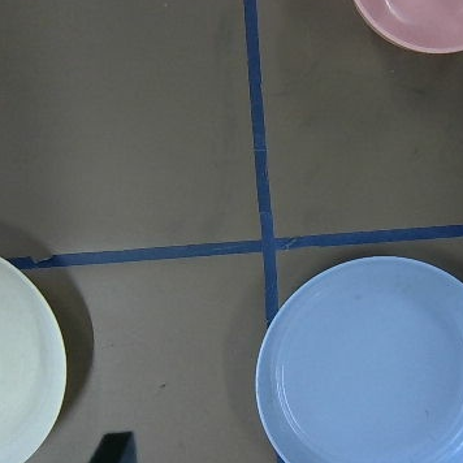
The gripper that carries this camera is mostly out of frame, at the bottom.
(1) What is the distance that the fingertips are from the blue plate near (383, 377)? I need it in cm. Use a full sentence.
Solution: The Euclidean distance from the gripper fingertips to the blue plate is 35.5 centimeters.
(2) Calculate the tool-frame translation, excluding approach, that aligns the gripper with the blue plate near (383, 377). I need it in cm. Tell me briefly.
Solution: You'd move 7.9 centimeters right and 10.5 centimeters down.
